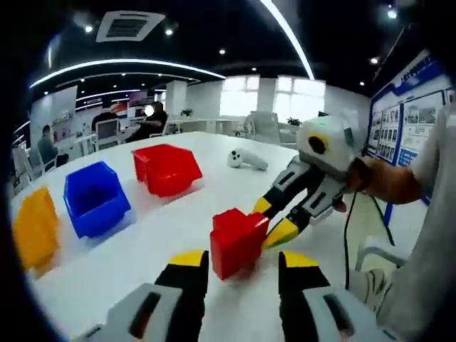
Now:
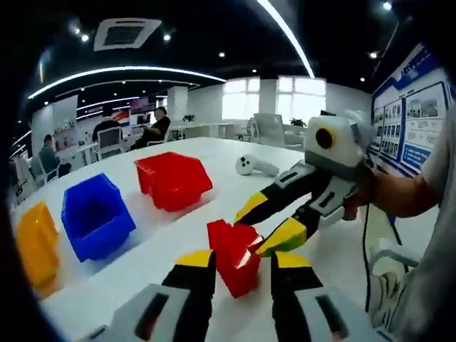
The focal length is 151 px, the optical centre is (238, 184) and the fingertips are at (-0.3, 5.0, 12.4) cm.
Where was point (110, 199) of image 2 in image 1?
[109, 182]
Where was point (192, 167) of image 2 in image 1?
[184, 157]
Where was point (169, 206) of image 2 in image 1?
[161, 192]
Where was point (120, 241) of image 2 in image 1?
[115, 220]
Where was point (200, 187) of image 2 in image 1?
[191, 176]
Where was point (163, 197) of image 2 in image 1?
[156, 184]
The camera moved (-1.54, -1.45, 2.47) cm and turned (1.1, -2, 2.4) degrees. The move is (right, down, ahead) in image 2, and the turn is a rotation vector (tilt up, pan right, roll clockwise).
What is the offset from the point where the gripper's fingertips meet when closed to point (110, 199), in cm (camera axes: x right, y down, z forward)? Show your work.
Match in image 1: (109, 182)
Lens distortion: too large to triangulate
Depth by eye ≈ 20.6 cm
Right of the camera ≈ -24.1 cm
Down from the camera ≈ 2.8 cm
From the fingertips = (right, down, depth) - fingertips = (-24.1, 2.8, 20.6) - (-0.3, 5.0, 12.4) = (-23.8, -2.2, 8.2) cm
Between the fingers? no
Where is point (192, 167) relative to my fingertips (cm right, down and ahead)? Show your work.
Match in image 1: (184, 157)
Lens distortion: small
Corrected for the turn = (184, 157) rotated by (-1.1, 2, -2.4) degrees = (189, 162)
Parallax in y = 162 - 167 = -5 px, too small to triangulate
Depth by eye ≈ 31.8 cm
Right of the camera ≈ -10.1 cm
Down from the camera ≈ -3.8 cm
From the fingertips = (right, down, depth) - fingertips = (-10.1, -3.8, 31.8) - (-0.3, 5.0, 12.4) = (-9.8, -8.8, 19.4) cm
Between the fingers? no
